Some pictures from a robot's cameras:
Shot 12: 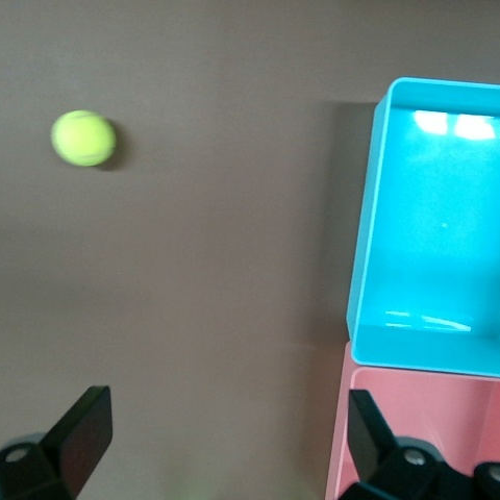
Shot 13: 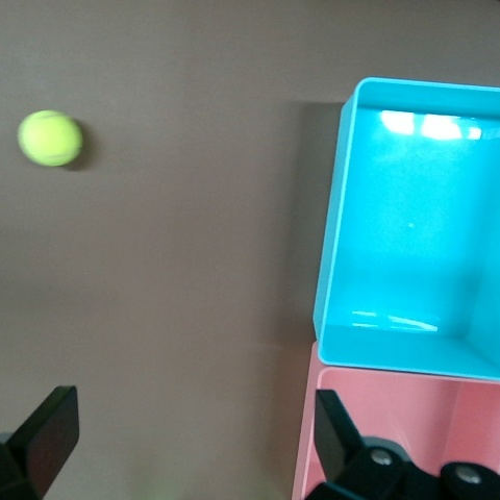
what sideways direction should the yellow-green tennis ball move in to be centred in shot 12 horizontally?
right

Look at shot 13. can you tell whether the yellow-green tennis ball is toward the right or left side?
left

